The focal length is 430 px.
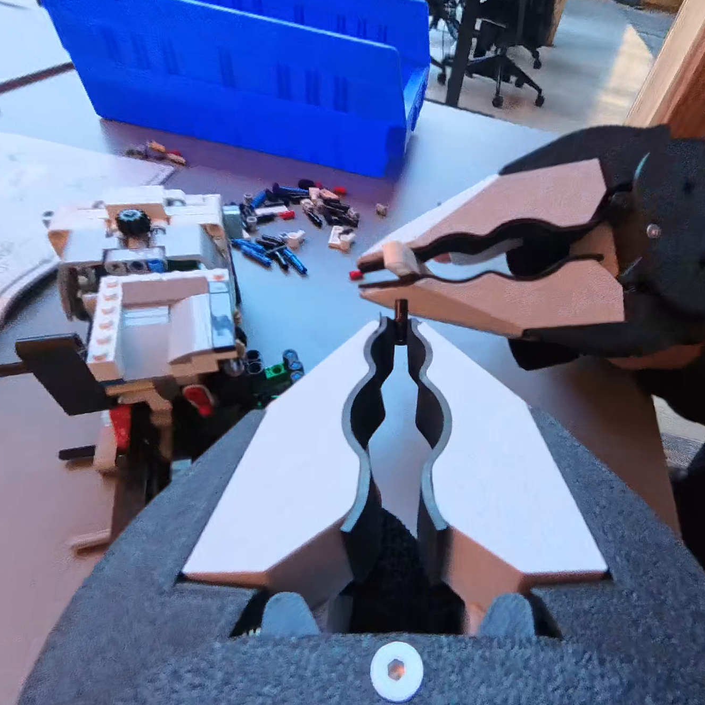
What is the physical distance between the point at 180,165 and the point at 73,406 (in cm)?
28.0

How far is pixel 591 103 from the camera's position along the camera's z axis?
3144 mm

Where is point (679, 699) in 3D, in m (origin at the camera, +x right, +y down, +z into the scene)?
(0.038, 0.041, 0.044)

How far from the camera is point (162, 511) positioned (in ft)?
0.25

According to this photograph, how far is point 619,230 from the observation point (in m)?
0.17

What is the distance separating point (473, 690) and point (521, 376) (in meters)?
0.22

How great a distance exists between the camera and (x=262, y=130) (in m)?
0.40

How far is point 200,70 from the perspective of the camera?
0.38 metres

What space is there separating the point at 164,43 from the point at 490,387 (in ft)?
1.32

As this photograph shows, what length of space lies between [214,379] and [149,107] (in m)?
0.34

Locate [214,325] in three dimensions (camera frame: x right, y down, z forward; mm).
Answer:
(-52, -9, 175)

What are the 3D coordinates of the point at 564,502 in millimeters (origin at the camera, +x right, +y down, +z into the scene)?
(37, 27, 69)

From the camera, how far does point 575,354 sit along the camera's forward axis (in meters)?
0.18

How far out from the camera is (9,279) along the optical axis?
0.26 metres

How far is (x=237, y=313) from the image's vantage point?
200 mm

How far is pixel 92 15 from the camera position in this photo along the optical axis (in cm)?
36.6
